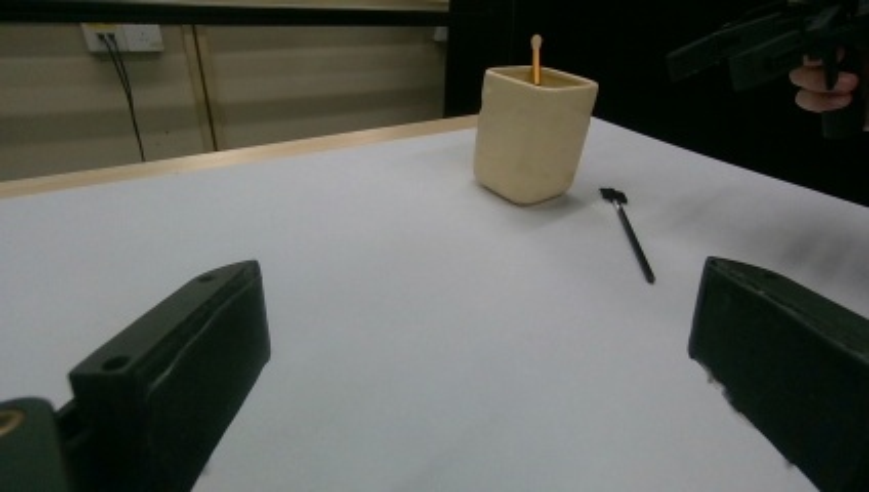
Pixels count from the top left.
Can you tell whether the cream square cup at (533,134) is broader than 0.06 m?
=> Yes
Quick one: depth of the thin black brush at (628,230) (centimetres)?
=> Close to 39.4 cm.
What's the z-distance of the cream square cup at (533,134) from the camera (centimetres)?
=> The camera is 38.1 cm from the cream square cup at (533,134).
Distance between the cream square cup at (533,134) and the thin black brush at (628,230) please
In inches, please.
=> Roughly 4.7 in.
